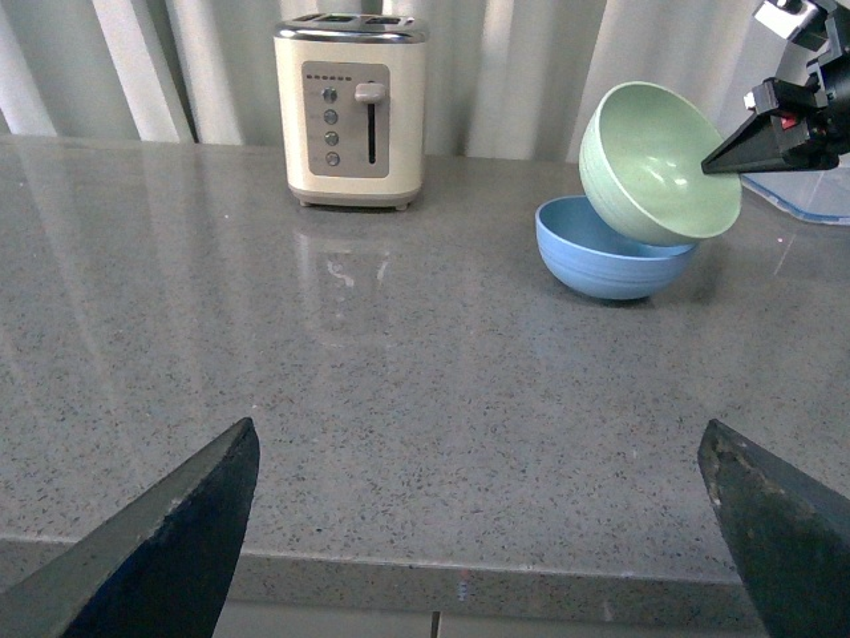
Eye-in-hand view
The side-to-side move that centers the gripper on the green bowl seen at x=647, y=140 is 18.5 cm to the right.
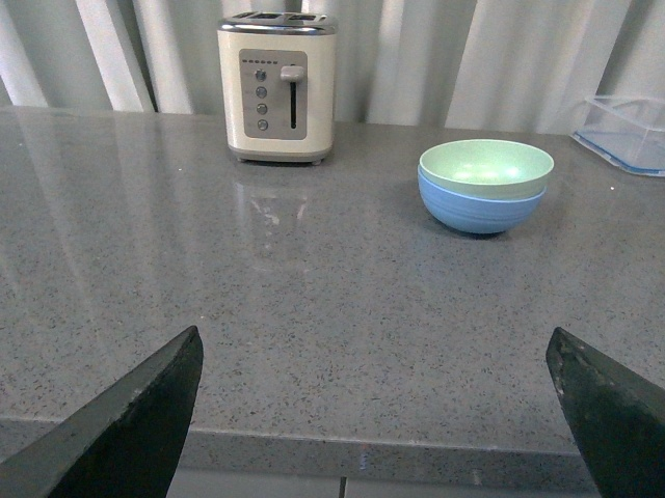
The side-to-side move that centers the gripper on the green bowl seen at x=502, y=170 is 18.7 cm to the right.
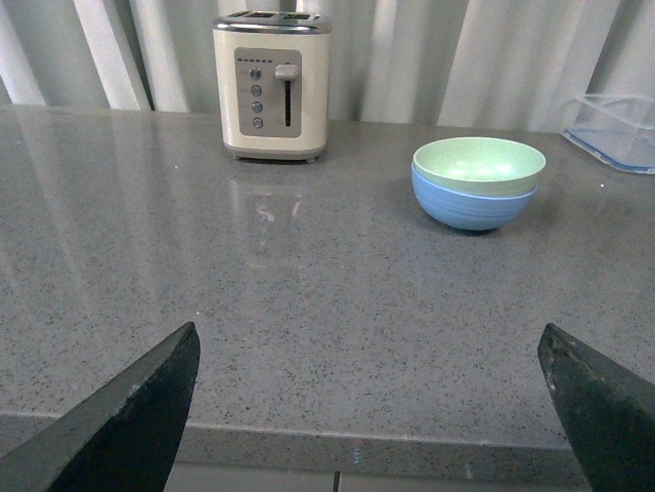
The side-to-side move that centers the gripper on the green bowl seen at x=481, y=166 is 17.4 cm to the right.
